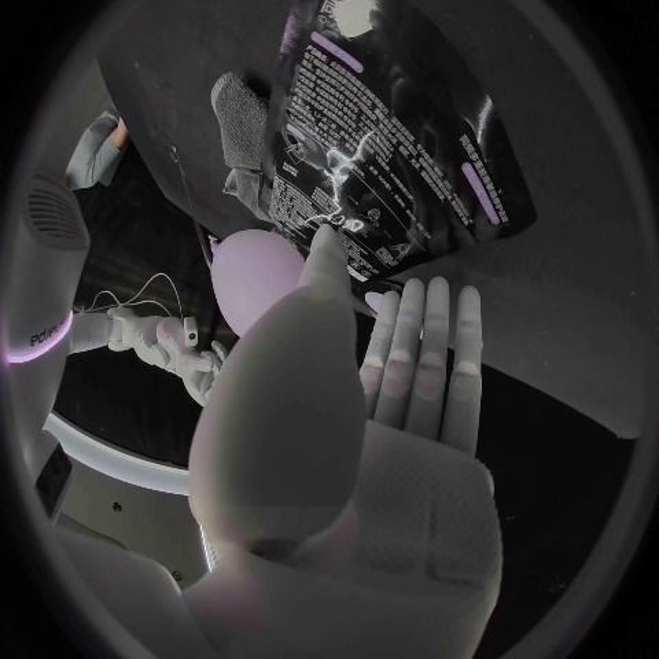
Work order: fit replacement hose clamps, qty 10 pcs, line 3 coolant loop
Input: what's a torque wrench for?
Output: It tightens a bolt or nut to a set torque.
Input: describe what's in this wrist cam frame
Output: A pale robot hand reaches over a dark surface toward a dark printed packet, a pinkish rounded object and a grey fabric-like item, with another robot arm and part of a person off to the left.
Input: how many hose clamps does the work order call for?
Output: 10 pcs
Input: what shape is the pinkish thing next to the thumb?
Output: It's rounded, roughly egg-shaped.
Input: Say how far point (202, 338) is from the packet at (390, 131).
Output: about 138.2 centimeters
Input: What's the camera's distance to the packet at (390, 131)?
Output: about 6.6 centimeters
